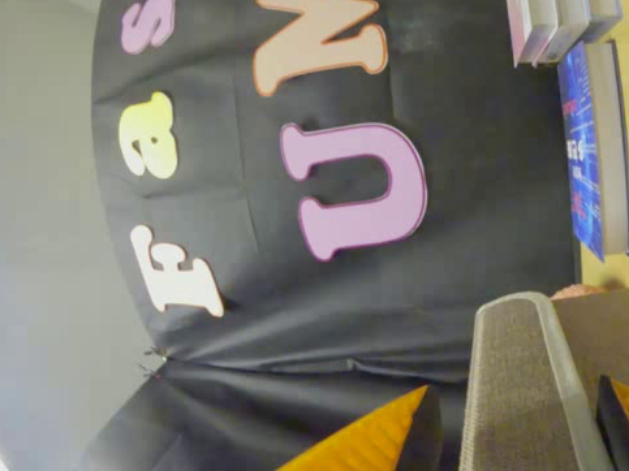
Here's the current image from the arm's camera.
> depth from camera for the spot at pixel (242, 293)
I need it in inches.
about 45.0in
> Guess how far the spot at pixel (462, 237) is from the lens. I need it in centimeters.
about 84.7cm
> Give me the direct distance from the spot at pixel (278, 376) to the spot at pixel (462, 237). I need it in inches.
about 25.6in
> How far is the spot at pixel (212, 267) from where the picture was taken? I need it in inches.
about 45.7in
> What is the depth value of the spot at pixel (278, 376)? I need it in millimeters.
about 1102mm
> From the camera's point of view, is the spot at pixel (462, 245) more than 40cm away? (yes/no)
yes
